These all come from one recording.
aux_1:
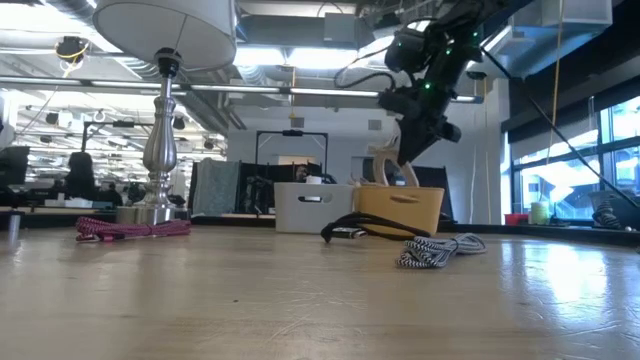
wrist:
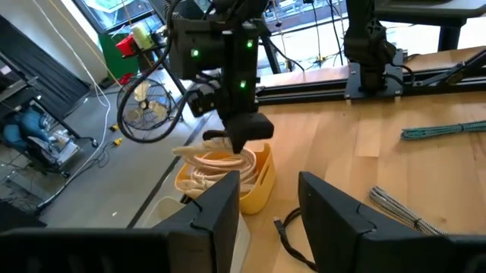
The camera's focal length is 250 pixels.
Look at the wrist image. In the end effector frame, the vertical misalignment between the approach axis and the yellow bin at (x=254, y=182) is 0.188 m down.
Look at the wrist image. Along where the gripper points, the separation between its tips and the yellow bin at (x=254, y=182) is 0.325 m.
